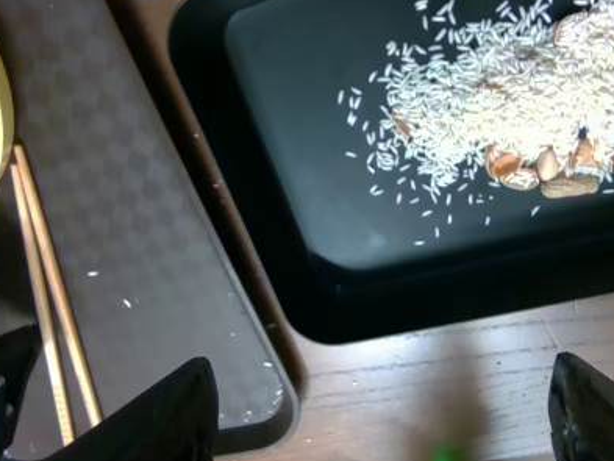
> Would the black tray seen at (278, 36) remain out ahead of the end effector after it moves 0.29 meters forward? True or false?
False.
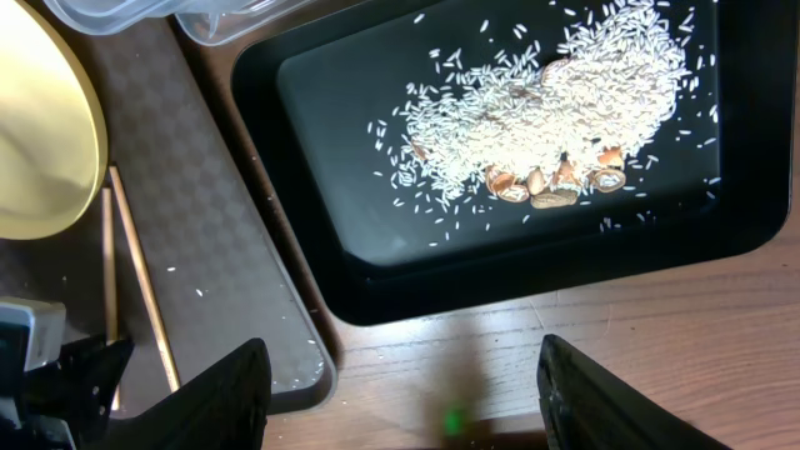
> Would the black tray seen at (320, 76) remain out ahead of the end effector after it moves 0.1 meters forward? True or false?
True.
